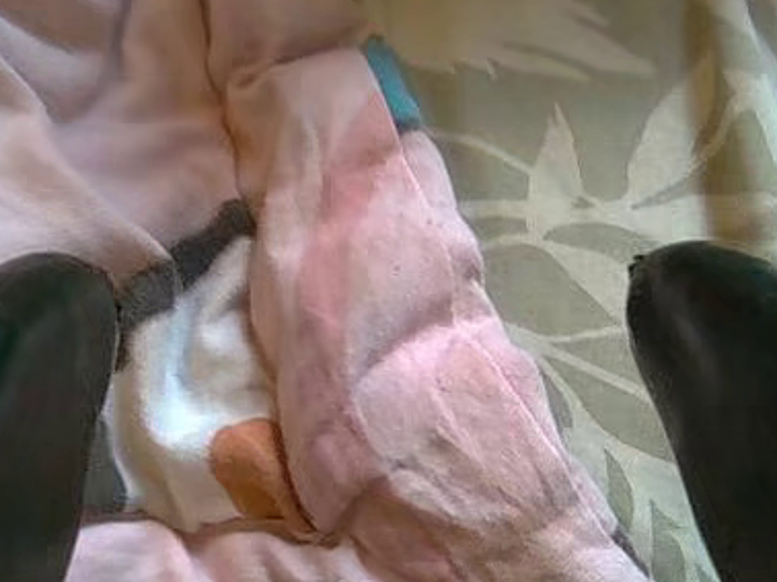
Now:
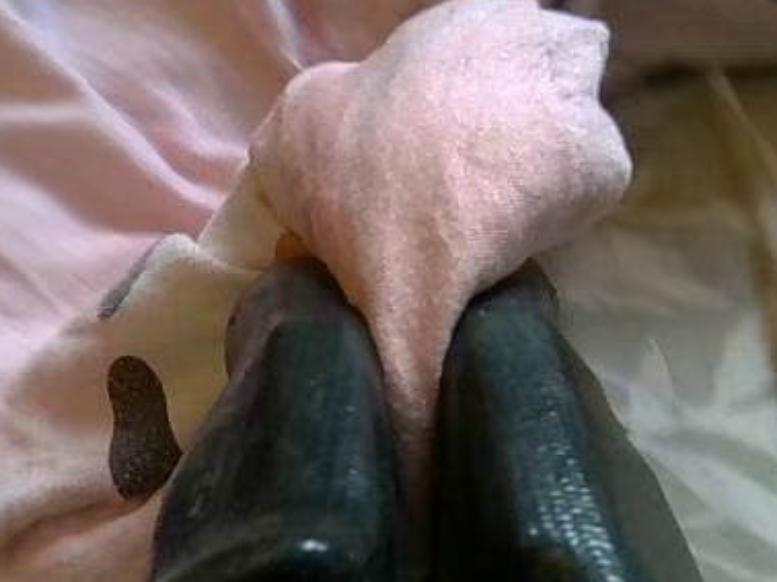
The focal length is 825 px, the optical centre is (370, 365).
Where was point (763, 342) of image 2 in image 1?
[690, 119]
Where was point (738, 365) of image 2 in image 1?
[659, 147]
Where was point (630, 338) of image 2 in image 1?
[533, 111]
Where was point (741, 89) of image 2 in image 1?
out of view
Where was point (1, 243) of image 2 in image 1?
out of view
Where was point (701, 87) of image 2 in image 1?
out of view
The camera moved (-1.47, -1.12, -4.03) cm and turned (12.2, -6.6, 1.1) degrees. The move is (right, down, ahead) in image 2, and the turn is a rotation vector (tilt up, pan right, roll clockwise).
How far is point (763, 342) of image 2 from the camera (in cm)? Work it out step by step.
Match in image 1: (690, 119)
Lens distortion: small
Without the rotation = (690, 119) rotated by (-12.2, 6.6, -1.1) degrees = (786, 287)
Disparity in y = 287 - 342 = -55 px
Pixels from centre = 287 - 365 = -78 px
Depth = (focal length × move down - pixels from centre × move ahead) / disparity = (825 × (-1.12) - (-78) × (-4.03)) / (-55) = (-924 - 314.34) / (-55) = -1238.34 / (-55) = 22.5 cm
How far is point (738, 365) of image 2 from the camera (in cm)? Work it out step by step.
Match in image 1: (659, 147)
Lens distortion: small
Without the rotation = (659, 147) rotated by (-12.2, 6.6, -1.1) degrees = (756, 315)
Disparity in y = 315 - 365 = -50 px
Pixels from centre = 315 - 365 = -50 px
Depth = (focal length × move down - pixels from centre × move ahead) / disparity = (825 × (-1.12) - (-50) × (-4.03)) / (-50) = (-924 - 201.5) / (-50) = -1125.5 / (-50) = 22.5 cm
